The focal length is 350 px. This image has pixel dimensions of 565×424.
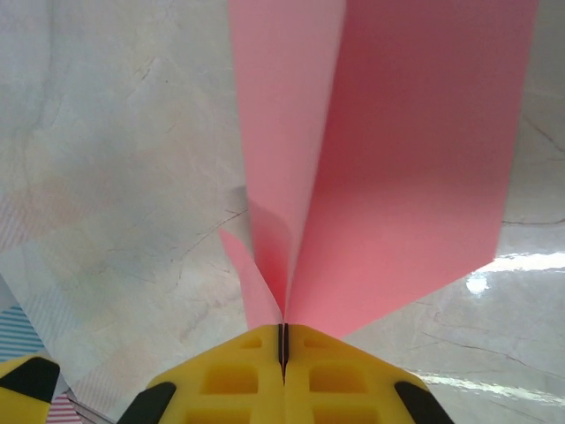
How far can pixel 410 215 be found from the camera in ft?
0.376

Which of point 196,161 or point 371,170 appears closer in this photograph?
point 371,170

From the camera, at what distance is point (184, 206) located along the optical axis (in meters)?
0.190

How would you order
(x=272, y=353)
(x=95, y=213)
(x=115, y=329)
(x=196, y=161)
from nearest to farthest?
(x=272, y=353) → (x=196, y=161) → (x=95, y=213) → (x=115, y=329)

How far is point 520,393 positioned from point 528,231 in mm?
64

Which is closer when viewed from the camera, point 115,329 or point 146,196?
point 146,196

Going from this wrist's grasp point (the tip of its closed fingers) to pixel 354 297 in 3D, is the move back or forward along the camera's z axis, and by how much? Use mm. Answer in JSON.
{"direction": "forward", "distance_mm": 51}

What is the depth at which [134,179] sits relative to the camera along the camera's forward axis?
20.7cm

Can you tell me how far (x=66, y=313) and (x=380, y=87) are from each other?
1.431ft

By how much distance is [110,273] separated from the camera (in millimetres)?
283

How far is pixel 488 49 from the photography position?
0.088m

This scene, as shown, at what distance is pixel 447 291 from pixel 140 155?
0.166 meters

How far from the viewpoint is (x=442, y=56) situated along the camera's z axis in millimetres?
93

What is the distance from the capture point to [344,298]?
0.479 feet

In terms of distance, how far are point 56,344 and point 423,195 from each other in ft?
1.860

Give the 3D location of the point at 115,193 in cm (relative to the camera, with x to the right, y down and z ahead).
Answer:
(-10.7, -1.3, 22.7)

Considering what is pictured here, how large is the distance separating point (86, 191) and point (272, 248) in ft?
0.544

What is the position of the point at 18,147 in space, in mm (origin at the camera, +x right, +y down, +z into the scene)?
(-219, -55, 288)

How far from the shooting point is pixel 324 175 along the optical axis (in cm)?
12.6

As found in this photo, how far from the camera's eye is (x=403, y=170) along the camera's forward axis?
110 mm

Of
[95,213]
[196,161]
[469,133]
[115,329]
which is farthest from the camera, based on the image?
[115,329]

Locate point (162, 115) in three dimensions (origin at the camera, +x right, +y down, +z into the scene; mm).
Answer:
(-57, -48, 170)

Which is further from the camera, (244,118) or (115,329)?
(115,329)

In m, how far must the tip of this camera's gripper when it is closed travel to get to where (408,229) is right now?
0.057

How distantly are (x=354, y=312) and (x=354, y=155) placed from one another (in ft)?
0.228

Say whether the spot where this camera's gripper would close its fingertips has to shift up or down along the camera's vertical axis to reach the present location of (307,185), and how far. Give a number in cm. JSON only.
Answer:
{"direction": "up", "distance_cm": 4.6}

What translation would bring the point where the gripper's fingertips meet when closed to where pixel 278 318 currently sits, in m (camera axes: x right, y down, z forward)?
(-0.001, 0.018, 0.081)
